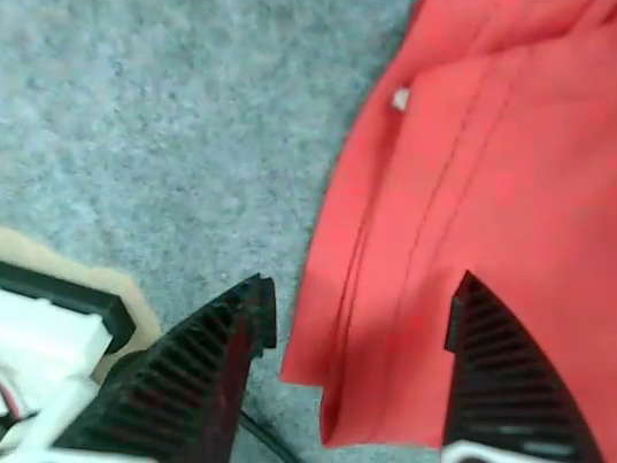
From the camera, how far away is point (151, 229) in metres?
0.14

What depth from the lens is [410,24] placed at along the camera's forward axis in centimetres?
10.4

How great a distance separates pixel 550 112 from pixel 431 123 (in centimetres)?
2.4

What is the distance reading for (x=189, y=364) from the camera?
0.325ft

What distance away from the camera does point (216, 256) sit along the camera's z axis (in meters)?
0.14

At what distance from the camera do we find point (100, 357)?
0.14 m

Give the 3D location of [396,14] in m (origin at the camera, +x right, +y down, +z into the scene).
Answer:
(0.017, -0.042, 0.103)

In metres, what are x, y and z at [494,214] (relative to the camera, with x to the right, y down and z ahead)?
(0.043, -0.004, 0.122)

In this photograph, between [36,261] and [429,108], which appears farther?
[36,261]

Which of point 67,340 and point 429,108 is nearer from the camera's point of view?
point 429,108

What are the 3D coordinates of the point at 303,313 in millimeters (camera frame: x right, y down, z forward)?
(-1, 22, 142)

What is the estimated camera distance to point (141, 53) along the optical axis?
11.1 centimetres

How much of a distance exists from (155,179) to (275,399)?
0.08 m

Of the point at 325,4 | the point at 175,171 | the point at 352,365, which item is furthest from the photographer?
the point at 352,365

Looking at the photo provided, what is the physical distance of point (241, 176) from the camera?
12.5 centimetres

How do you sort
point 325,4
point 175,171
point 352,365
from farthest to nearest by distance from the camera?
1. point 352,365
2. point 175,171
3. point 325,4

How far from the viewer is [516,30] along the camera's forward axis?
0.10m

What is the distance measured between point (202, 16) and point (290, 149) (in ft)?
0.11

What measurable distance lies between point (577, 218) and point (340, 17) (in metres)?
0.07

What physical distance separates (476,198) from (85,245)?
10.1 centimetres

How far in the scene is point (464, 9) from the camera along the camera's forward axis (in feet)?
0.33

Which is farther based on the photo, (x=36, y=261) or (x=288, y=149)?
(x=36, y=261)

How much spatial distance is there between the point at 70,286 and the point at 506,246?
11.7cm
